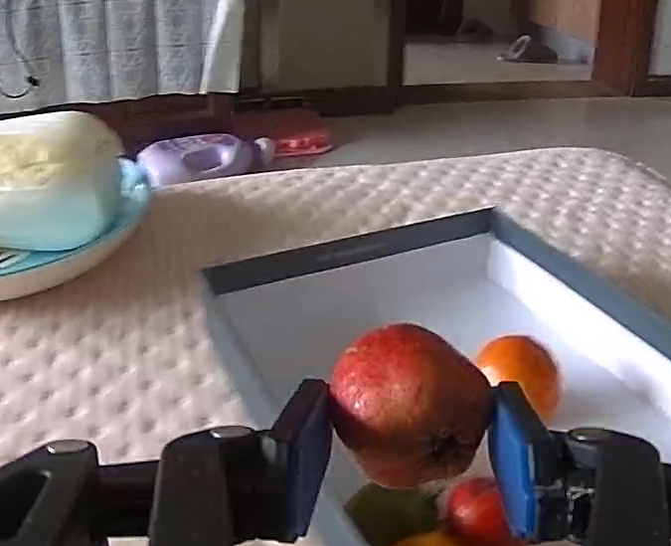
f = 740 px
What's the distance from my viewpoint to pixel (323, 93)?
Its depth is about 223.2 centimetres.
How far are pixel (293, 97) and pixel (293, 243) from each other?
~178.7 centimetres
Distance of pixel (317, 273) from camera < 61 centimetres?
Yes
